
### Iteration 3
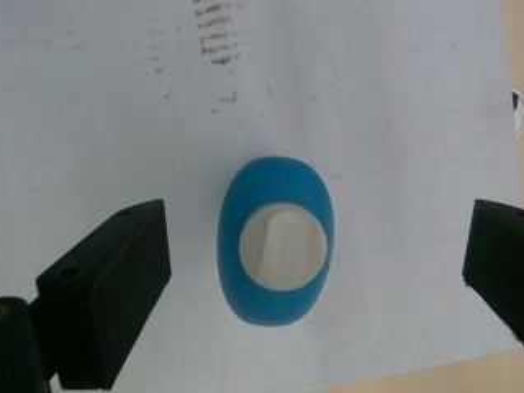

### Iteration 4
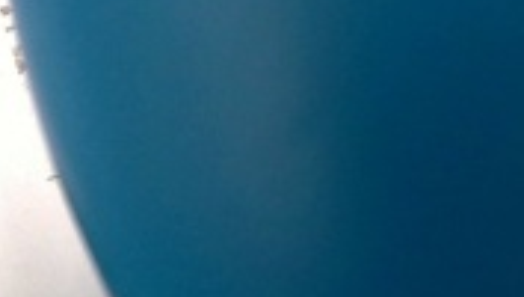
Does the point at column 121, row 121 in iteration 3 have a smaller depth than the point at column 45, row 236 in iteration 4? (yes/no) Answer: No.

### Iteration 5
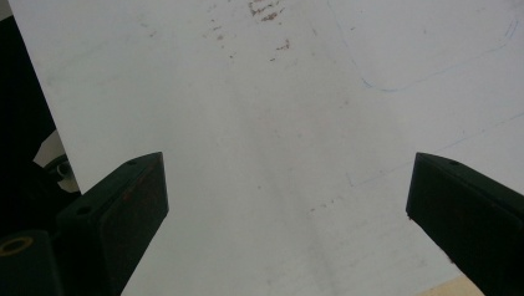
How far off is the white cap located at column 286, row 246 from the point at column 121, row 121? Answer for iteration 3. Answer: 23.8 cm.
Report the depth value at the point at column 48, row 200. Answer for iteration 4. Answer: 19.9 cm.
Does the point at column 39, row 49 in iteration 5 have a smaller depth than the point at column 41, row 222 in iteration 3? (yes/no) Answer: Yes.
